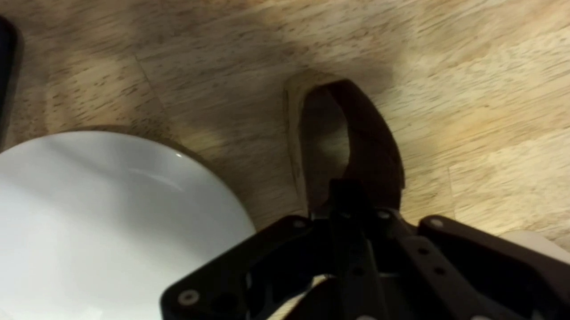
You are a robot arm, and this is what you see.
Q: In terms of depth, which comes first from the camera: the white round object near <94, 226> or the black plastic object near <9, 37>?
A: the black plastic object
